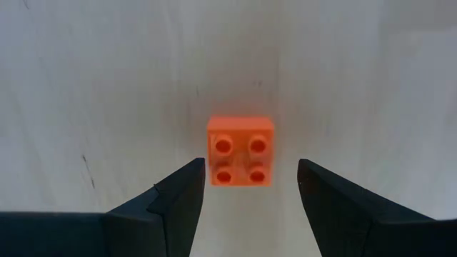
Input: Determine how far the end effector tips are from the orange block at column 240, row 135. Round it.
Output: Approx. 0.02 meters
